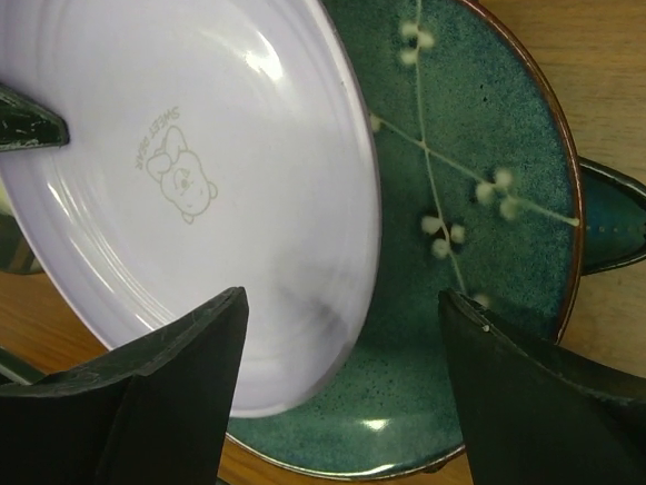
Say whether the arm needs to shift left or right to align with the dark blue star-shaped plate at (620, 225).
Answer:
Right.
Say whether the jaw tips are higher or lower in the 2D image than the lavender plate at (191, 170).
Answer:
In the 2D image, the jaw tips appear lower than the lavender plate at (191, 170).
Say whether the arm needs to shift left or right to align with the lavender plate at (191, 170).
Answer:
Left.
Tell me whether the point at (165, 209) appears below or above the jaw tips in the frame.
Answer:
The point at (165, 209) appears above the jaw tips in the frame.
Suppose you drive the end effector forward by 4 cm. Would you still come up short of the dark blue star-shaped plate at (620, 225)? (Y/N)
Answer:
N.
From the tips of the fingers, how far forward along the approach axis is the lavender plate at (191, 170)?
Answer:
About 5 cm along the axis.
